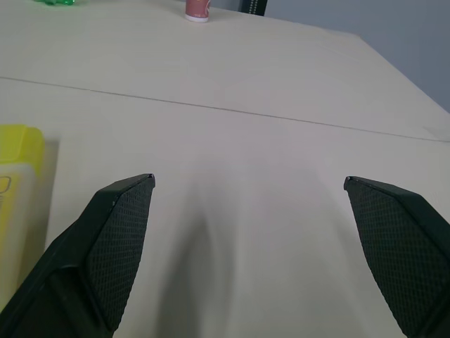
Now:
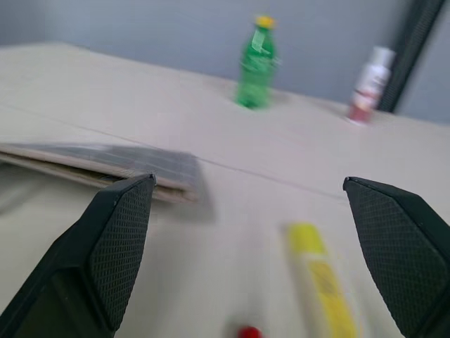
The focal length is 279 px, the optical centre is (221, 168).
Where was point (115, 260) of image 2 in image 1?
on the gripper
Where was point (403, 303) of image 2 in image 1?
on the gripper
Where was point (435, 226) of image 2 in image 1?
on the gripper
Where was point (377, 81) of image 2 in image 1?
out of view
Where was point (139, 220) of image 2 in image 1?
on the gripper
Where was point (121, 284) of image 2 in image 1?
on the gripper
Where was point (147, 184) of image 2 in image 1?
on the gripper
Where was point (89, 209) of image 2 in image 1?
on the gripper
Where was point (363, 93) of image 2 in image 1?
out of view
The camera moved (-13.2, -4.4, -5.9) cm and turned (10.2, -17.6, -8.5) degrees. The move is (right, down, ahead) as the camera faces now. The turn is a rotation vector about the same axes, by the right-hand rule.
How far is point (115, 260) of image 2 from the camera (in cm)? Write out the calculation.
In image 1: it moves with the camera, so can't triangulate
Estimated depth ~ 6.7 cm
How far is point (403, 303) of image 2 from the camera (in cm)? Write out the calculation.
In image 1: it moves with the camera, so can't triangulate
Estimated depth ~ 6.9 cm
